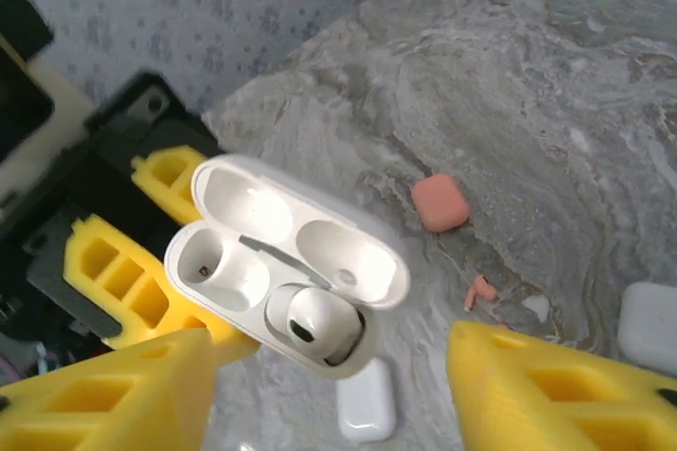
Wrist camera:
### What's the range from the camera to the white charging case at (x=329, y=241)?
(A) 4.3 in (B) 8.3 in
A

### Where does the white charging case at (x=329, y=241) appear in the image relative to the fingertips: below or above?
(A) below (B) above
B

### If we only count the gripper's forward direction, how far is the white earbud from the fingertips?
0.4 in

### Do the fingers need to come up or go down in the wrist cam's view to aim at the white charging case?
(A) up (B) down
A

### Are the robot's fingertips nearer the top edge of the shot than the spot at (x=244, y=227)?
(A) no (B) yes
A

